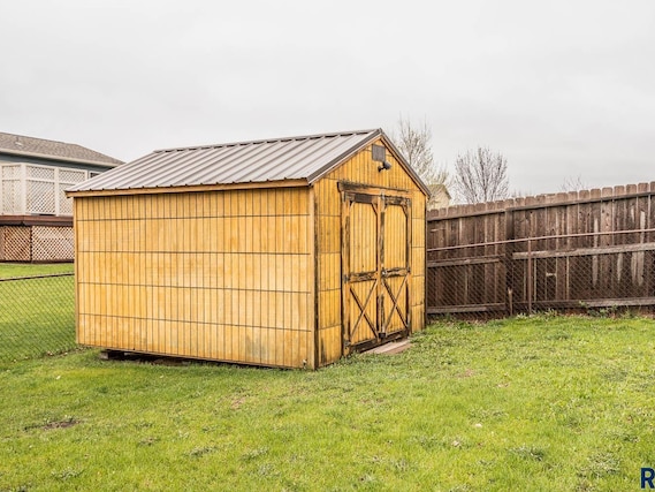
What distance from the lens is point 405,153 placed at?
24.4m

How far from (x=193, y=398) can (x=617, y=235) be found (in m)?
6.65

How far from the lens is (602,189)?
8818 millimetres

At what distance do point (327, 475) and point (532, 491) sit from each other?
1302mm

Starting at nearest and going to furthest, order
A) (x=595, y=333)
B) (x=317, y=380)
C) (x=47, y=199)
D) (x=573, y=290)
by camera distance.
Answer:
(x=317, y=380) → (x=595, y=333) → (x=573, y=290) → (x=47, y=199)

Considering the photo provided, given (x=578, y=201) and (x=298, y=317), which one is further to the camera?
(x=578, y=201)

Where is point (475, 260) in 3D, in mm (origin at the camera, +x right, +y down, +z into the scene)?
(2561, 258, 9916)

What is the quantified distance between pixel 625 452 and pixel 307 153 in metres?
5.47

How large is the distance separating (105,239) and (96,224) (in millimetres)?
303

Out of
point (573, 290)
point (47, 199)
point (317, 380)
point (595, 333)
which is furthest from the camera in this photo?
point (47, 199)

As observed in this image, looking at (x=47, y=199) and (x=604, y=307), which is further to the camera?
(x=47, y=199)

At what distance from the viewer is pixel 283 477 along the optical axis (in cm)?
385

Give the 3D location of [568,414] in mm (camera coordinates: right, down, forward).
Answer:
(1928, 1347, 4590)

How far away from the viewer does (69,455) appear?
14.6 feet

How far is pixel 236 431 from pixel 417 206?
577 centimetres

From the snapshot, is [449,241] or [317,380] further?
[449,241]

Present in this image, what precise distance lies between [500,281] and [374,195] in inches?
116

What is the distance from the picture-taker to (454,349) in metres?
7.61

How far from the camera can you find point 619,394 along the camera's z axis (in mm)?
4942

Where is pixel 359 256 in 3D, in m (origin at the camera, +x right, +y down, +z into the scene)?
(0.45, 0.14, 8.02)

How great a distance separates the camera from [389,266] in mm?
8776

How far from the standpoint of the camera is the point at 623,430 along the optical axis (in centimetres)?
415

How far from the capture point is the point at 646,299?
27.9ft
